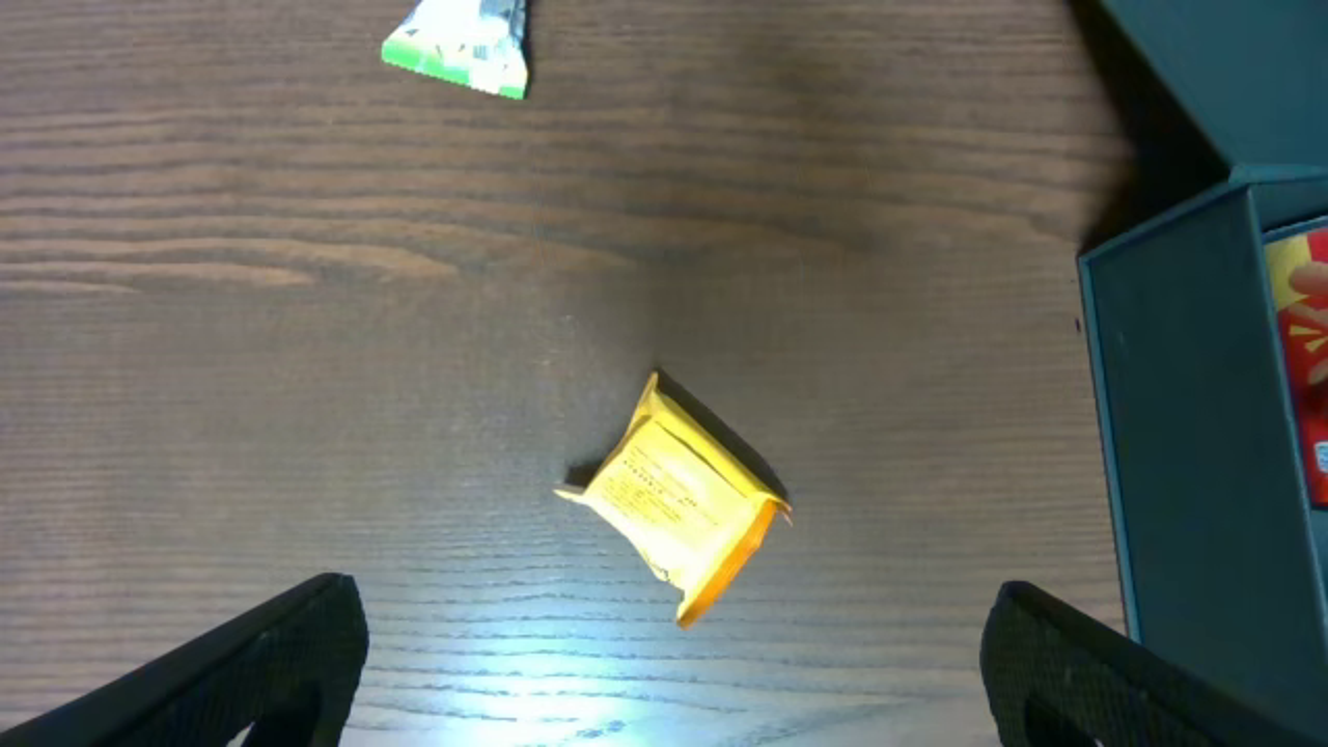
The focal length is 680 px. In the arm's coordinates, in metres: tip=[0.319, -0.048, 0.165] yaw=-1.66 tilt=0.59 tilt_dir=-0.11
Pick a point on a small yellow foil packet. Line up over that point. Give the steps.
Small yellow foil packet: at (675, 494)
Spot straight below the gripper: (660, 524)
Error right in the picture ≈ 0.005 m
Error up in the picture ≈ 0.010 m
Picture right, in the arm's axes = (cos(yaw), sin(yaw)) = (cos(-1.66), sin(-1.66)) = (-0.089, -0.996)
Picture up, in the arm's axes = (-sin(yaw), cos(yaw)) = (0.996, -0.089)
Move = error right × picture right + error up × picture up = 0.005 × (-0.089, -0.996) + 0.010 × (0.996, -0.089) = (0.010, -0.006) m
New position = tip + move = (0.319, -0.048) + (0.010, -0.006) = (0.329, -0.054) m
Length of the move = √(0.010² + (-0.006)²) = 0.012 m
Lined up before the move (within 0.02 m)? 0.012 < 0.02, so yes
